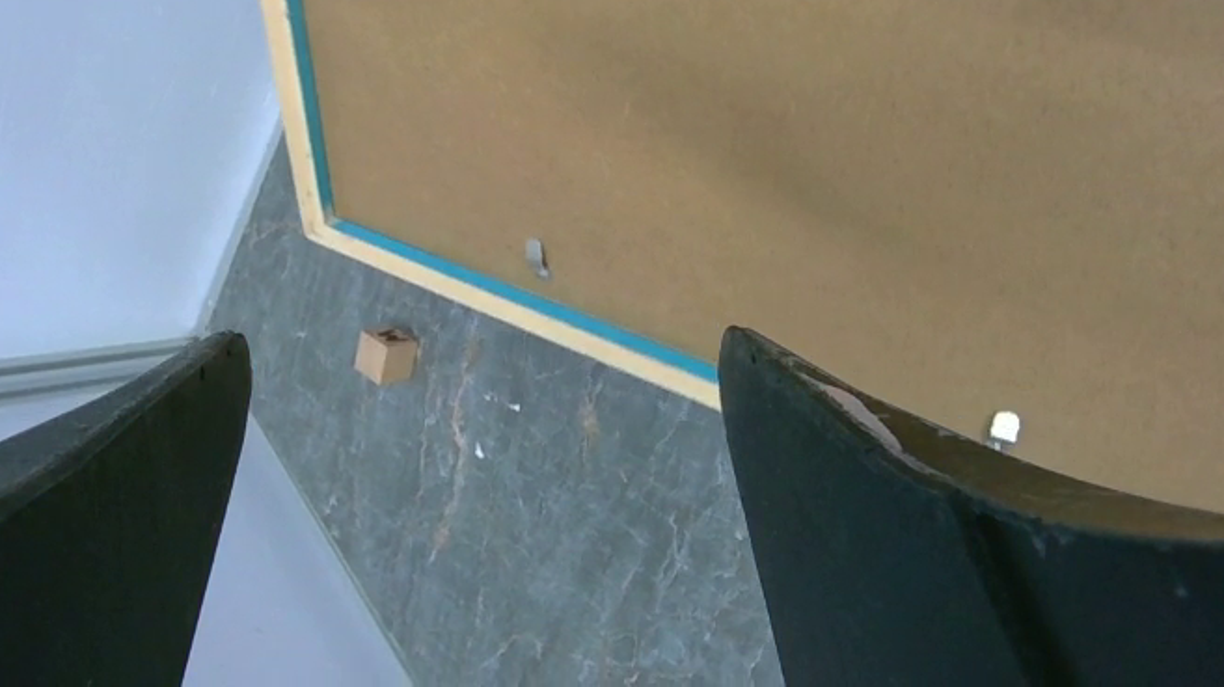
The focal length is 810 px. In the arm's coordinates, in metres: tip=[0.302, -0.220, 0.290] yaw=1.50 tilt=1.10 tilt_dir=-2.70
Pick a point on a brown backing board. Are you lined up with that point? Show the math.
Brown backing board: at (818, 49)
Where the gripper would land if it went straight down: (837, 299)
Error right in the image ≈ 0.014 m (measured parallel to the ground, though from here the point appears left of the landing spot)
Error up in the image ≈ 0.075 m
Image right, in the arm's axes = (cos(yaw), sin(yaw)) = (cos(1.50), sin(1.50)) = (0.071, 0.997)
Image up, in the arm's axes = (-sin(yaw), cos(yaw)) = (-0.997, 0.071)
Move = error right × image right + error up × image up = 0.014 × (0.071, 0.997) + 0.075 × (-0.997, 0.071) = (-0.074, 0.019) m
Goal = tip + move = (0.302, -0.220) + (-0.074, 0.019) = (0.228, -0.201) m
Length of the move = √((-0.074)² + 0.019²) = 0.076 m
Lined up (within 0.02 m)? 0.076 ≥ 0.02, so no
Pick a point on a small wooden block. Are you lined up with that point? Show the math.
Small wooden block: at (384, 360)
Where the gripper would land if it went straight down: (837, 299)
Error right in the image ≈ -0.333 m
Error up in the image ≈ -0.058 m
Image right, in the arm's axes = (cos(yaw), sin(yaw)) = (cos(1.50), sin(1.50)) = (0.071, 0.997)
Image up, in the arm's axes = (-sin(yaw), cos(yaw)) = (-0.997, 0.071)
Move = error right × image right + error up × image up = -0.333 × (0.071, 0.997) + (-0.058) × (-0.997, 0.071) = (0.034, -0.336) m
Goal = tip + move = (0.302, -0.220) + (0.034, -0.336) = (0.336, -0.556) m
Length of the move = √(0.034² + (-0.336)²) = 0.338 m
Lined up (within 0.02 m)? 0.338 ≥ 0.02, so no
